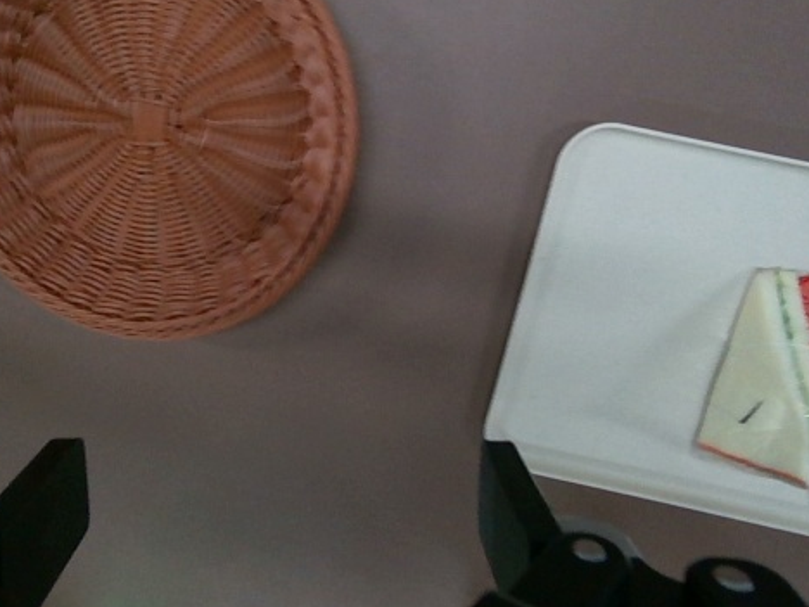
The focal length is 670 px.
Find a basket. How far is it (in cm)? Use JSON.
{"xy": [140, 108], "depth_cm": 46.9}
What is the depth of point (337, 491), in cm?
54.0
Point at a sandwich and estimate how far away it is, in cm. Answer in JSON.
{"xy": [792, 372], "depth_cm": 45.3}
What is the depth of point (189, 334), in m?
0.46
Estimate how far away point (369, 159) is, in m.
0.48
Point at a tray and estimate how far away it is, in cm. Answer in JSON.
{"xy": [628, 312], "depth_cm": 48.0}
